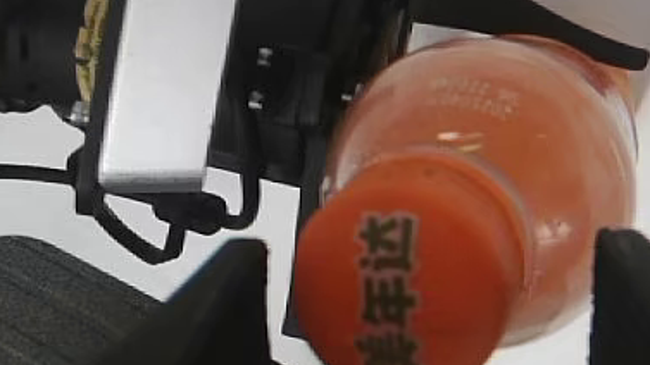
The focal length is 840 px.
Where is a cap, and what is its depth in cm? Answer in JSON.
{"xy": [411, 257], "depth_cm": 10.4}
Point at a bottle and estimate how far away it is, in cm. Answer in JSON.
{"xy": [480, 166], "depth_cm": 11.4}
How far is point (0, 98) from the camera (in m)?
0.266
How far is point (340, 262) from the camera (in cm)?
10.6
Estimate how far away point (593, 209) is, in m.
0.139
